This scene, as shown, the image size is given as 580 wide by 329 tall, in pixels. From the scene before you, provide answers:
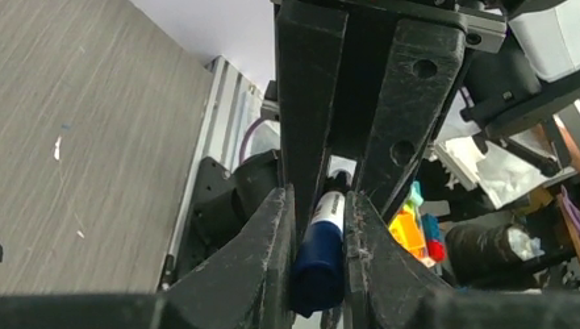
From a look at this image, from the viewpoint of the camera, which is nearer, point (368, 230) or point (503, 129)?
point (368, 230)

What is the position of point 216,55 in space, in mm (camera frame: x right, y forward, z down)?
(-112, 869, -167)

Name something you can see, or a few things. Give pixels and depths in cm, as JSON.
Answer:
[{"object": "blue cap", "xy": [316, 265], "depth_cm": 11.8}]

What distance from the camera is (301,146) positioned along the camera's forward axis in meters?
0.199

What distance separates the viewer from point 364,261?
3.64 inches

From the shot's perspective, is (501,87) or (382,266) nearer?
(382,266)

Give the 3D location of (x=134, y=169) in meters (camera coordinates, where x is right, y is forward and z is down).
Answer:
(-0.171, 0.643, 0.004)

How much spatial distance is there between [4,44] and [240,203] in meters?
0.288

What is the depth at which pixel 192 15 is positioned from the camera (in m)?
0.814

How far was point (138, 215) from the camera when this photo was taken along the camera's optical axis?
0.618 meters

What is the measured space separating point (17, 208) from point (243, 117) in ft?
1.322

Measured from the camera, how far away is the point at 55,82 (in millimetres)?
605

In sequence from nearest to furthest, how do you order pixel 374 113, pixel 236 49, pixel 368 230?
pixel 368 230, pixel 374 113, pixel 236 49

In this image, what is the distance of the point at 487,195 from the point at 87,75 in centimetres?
138.1

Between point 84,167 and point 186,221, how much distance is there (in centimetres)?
13.3

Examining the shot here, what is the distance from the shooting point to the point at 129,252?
0.587 metres

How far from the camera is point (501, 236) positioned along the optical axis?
10.246ft

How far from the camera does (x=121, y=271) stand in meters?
0.569
